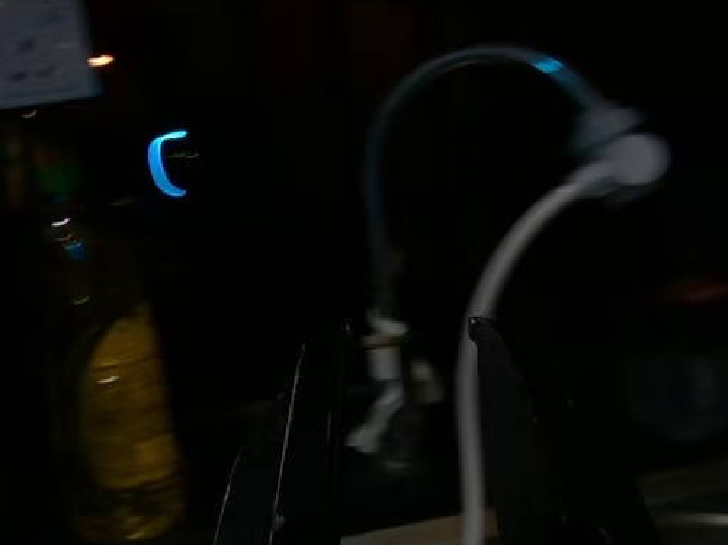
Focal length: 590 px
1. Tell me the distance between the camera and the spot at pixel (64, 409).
Approximately 0.407 metres.
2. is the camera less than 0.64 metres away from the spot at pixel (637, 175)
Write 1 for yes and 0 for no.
1
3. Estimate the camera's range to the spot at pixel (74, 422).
Approximately 0.408 metres.
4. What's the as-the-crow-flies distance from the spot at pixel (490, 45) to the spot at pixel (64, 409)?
Approximately 0.372 metres.
